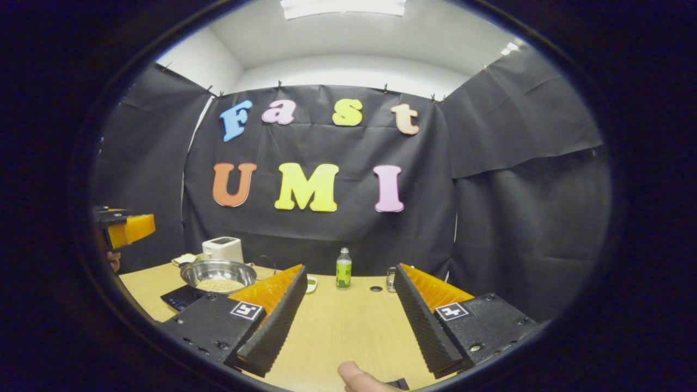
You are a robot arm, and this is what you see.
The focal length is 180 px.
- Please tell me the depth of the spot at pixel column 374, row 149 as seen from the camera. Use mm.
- In camera coordinates, the spot at pixel column 374, row 149 has a depth of 1032 mm.
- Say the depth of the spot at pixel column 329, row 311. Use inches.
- The spot at pixel column 329, row 311 has a depth from the camera of 18.5 in.
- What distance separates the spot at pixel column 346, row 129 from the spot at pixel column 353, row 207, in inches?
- Between the spot at pixel column 346, row 129 and the spot at pixel column 353, row 207, the distance is 22.1 in.
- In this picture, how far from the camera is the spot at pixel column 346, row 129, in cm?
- From where the picture was taken, the spot at pixel column 346, row 129 is about 103.1 cm away.
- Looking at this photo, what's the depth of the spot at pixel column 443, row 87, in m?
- From the lens, the spot at pixel column 443, row 87 is about 1.190 m away.
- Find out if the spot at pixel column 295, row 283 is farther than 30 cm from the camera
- No.
